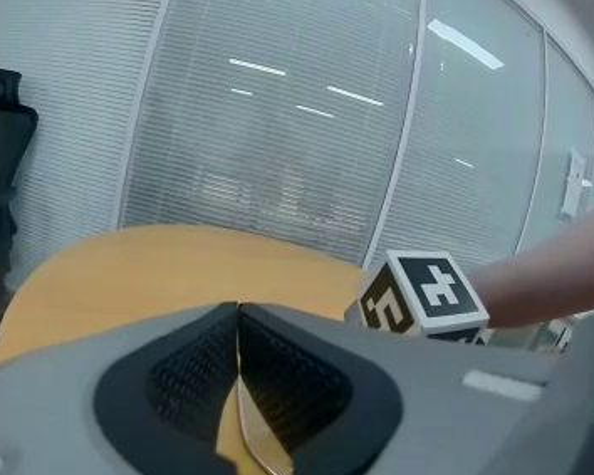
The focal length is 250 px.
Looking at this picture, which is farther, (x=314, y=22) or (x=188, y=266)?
(x=314, y=22)

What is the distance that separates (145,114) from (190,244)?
58.7 centimetres

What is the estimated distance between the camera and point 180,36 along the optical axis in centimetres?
72.2

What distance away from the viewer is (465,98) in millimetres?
1069

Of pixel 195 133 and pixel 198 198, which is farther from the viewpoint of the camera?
pixel 198 198

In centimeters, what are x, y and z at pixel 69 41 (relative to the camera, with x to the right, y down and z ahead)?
(-95.7, -81.9, 58.8)

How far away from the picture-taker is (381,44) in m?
0.908

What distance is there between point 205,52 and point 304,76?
0.415m

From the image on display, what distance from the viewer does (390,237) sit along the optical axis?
1184 millimetres

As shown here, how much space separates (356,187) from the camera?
108.3cm

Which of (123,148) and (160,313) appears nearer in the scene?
(160,313)

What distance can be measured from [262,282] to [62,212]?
39.34 inches

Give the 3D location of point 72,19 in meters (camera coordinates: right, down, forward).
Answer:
(-0.946, -0.925, 0.552)

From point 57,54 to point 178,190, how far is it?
86.9 cm

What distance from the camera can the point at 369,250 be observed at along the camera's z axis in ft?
3.868

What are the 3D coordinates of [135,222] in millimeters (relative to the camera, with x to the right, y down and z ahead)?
(-678, -40, 933)

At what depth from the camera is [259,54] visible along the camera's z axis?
82.1 centimetres

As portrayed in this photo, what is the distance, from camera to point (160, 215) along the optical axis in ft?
3.105

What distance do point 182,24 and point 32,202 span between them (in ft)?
3.591

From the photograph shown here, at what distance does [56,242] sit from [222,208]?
848mm

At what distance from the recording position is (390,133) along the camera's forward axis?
40.99 inches
